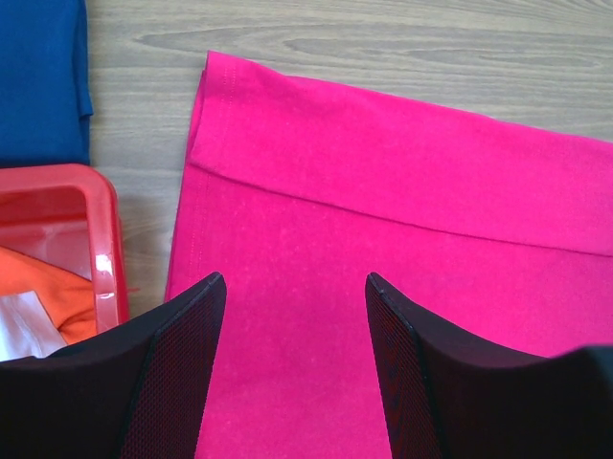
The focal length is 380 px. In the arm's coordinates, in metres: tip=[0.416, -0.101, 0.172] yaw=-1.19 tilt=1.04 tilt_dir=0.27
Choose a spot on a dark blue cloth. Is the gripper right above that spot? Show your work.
Dark blue cloth: pixel (45, 104)
Going straight down, the gripper lands at: (266, 287)
Offset right in the picture ≈ -0.157 m
Offset up in the picture ≈ 0.127 m
Picture right, in the arm's axes = (cos(yaw), sin(yaw)) = (cos(-1.19), sin(-1.19)) = (0.372, -0.928)
Picture up, in the arm's axes = (-sin(yaw), cos(yaw)) = (0.928, 0.372)
Move = offset right × picture right + offset up × picture up = -0.157 × (0.372, -0.928) + 0.127 × (0.928, 0.372) = (0.059, 0.193) m
Goal = tip + move = (0.416, -0.101) + (0.059, 0.193) = (0.475, 0.092) m
Distance to move = √(0.059² + 0.193²) = 0.202 m
Lined up (within 0.02 m)? 0.202 ≥ 0.02, so no
